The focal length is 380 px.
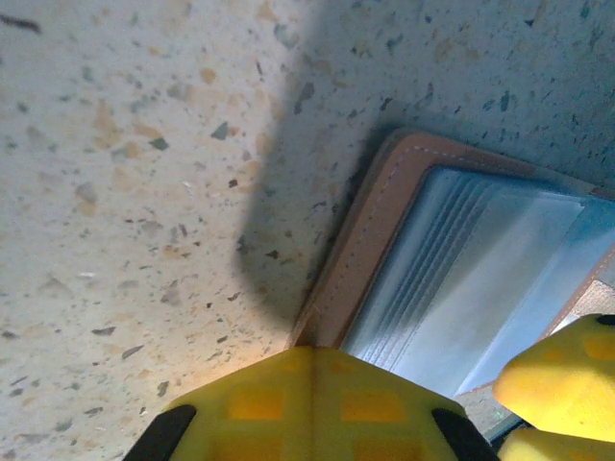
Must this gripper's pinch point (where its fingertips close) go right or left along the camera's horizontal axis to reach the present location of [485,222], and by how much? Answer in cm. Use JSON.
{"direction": "right", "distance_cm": 4.4}

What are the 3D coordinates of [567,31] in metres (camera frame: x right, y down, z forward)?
(0.059, -0.045, 0.084)

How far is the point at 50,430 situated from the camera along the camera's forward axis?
6.5cm

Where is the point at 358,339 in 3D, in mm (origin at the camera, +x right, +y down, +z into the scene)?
(13, 28, 95)

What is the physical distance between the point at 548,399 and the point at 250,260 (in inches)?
3.94

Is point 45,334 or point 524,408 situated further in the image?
point 524,408

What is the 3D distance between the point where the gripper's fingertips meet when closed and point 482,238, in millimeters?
56

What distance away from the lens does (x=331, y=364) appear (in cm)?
7.9

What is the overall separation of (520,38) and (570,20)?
1.7 cm

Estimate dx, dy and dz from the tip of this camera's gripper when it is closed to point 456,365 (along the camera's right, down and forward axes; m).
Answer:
(0.054, 0.016, 0.044)

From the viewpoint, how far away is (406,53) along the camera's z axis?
0.063 metres

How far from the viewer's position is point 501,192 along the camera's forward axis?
0.092 metres

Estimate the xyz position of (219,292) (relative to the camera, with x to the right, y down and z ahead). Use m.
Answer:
(-0.016, 0.012, 0.069)

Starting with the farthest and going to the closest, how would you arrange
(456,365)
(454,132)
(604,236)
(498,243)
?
(604,236) → (456,365) → (498,243) → (454,132)

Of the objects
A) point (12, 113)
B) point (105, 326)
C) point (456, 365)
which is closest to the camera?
point (12, 113)

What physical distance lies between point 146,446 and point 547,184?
0.118m

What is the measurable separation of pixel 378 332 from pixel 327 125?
0.059 m

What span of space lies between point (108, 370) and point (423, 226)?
0.228 ft

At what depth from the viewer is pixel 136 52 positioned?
43mm

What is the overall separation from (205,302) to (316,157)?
0.033 metres

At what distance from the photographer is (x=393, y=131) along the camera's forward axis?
2.80 inches

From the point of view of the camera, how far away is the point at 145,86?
0.148 feet

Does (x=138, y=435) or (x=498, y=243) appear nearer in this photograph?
(x=138, y=435)

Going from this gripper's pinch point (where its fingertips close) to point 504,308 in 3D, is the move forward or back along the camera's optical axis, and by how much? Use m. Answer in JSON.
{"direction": "forward", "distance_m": 0.039}

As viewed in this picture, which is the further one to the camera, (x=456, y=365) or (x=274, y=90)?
(x=456, y=365)

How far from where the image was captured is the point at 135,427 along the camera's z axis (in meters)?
0.077

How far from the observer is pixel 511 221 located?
0.102 m
